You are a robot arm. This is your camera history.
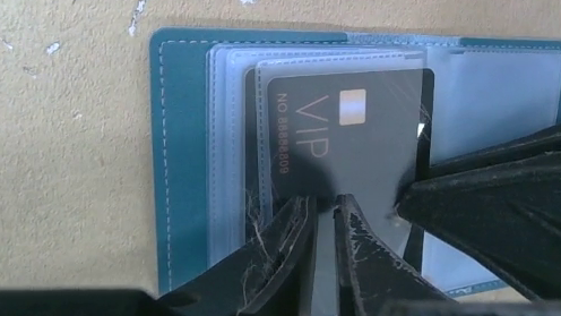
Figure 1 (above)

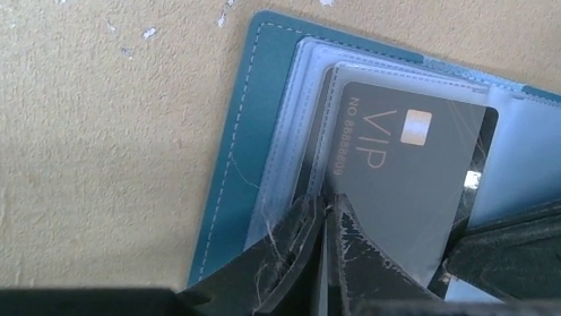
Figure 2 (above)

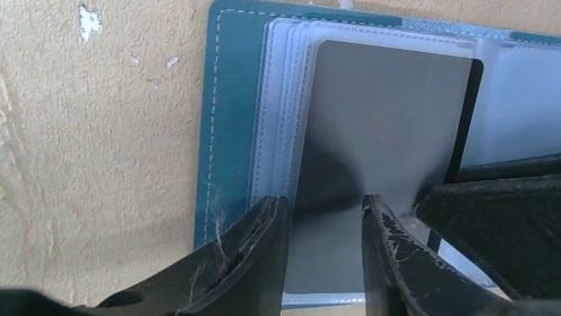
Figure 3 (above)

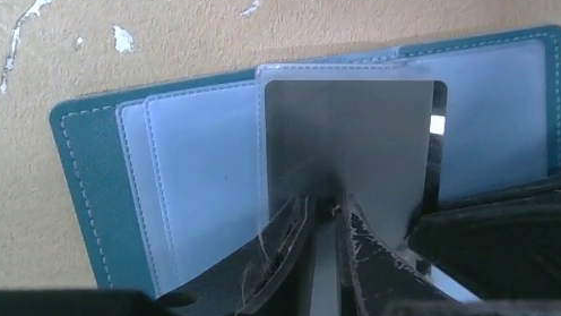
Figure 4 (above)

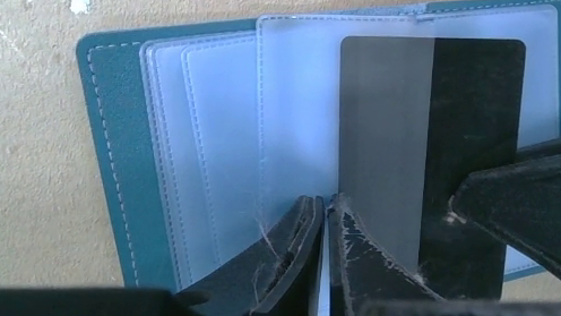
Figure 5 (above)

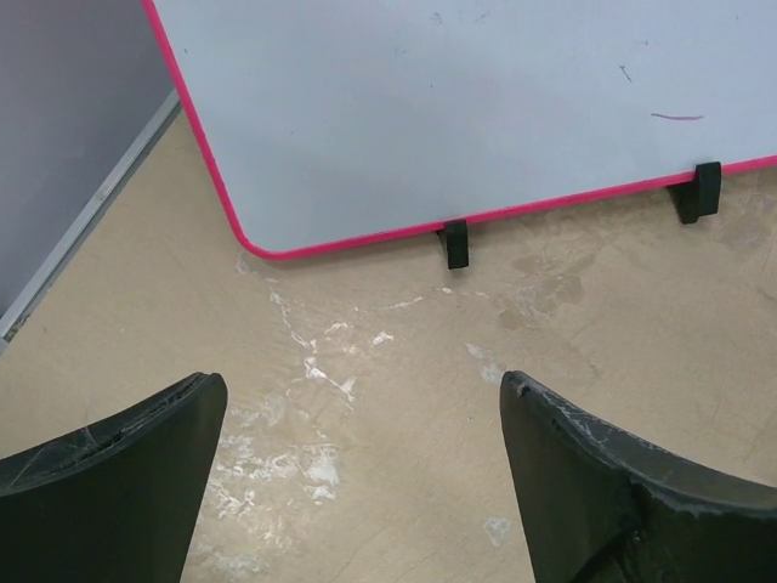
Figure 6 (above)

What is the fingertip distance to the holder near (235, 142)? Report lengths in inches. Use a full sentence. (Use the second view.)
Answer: From the fingertips, the distance to the holder near (235, 142) comes to 1.3 inches.
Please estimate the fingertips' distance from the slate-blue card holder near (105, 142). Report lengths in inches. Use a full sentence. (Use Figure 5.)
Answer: The Euclidean distance from the gripper fingertips to the slate-blue card holder near (105, 142) is 2.5 inches.
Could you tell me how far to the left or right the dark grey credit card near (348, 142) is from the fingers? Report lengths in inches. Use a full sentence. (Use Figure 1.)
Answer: Measured sideways from the fingers, the position of the dark grey credit card near (348, 142) is 0.3 inches to the right.
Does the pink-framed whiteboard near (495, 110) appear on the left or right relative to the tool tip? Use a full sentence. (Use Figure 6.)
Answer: In the photo, the pink-framed whiteboard near (495, 110) is found to the right of the gripper.
